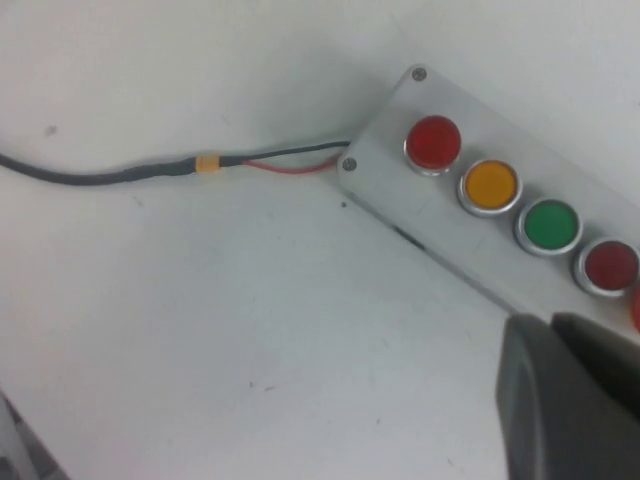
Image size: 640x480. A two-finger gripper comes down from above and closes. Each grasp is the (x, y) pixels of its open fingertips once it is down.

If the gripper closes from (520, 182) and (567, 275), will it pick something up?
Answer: No

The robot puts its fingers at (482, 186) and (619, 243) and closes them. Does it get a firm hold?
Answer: No

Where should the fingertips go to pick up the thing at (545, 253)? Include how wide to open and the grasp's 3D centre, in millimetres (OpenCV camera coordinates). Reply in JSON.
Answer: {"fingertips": [[525, 294], [563, 163]], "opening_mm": 67, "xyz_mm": [114, -9, 298]}

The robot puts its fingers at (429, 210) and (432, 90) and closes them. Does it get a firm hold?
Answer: Yes

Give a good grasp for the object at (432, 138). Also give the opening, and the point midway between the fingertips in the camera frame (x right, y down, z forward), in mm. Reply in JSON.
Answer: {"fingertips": [[384, 137], [479, 163]], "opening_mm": 49, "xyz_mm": [61, -49, 308]}

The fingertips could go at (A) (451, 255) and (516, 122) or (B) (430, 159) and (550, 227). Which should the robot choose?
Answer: A

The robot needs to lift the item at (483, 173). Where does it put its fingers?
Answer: [[464, 232], [511, 148]]

